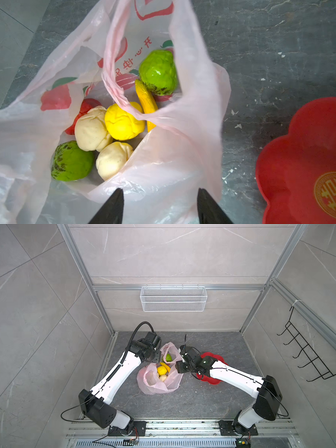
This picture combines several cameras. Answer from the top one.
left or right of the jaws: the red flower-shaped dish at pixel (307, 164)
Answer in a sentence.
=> Relative to the gripper, the red flower-shaped dish at pixel (307, 164) is on the right.
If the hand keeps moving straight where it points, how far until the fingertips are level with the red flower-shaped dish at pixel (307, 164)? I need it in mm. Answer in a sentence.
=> The along-axis distance from the fingertips to the red flower-shaped dish at pixel (307, 164) works out to 88 mm.
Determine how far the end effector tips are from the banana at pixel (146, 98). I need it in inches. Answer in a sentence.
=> Measured from the fingertips, the banana at pixel (146, 98) is 6.8 in away.
